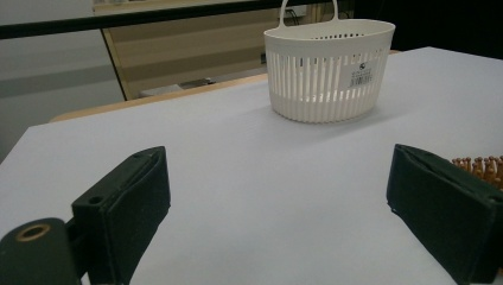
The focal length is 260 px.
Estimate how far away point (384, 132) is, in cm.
29.5
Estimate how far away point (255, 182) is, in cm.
23.6
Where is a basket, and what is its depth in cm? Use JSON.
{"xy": [328, 56], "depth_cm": 27.0}
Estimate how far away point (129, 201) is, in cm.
6.9
